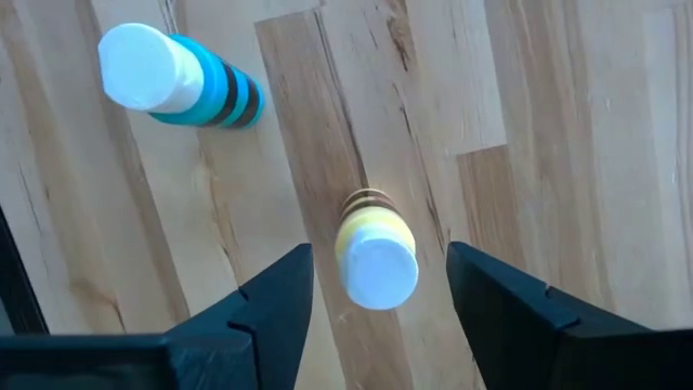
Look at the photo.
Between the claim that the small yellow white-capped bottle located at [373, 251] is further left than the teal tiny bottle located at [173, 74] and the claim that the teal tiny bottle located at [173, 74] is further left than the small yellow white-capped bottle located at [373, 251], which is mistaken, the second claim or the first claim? The first claim.
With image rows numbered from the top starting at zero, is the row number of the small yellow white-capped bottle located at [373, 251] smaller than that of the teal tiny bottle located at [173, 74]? No.
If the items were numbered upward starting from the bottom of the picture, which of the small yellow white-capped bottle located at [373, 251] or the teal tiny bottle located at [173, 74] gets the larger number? The teal tiny bottle.
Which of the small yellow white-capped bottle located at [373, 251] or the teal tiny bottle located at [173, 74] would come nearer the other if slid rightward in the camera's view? The teal tiny bottle.
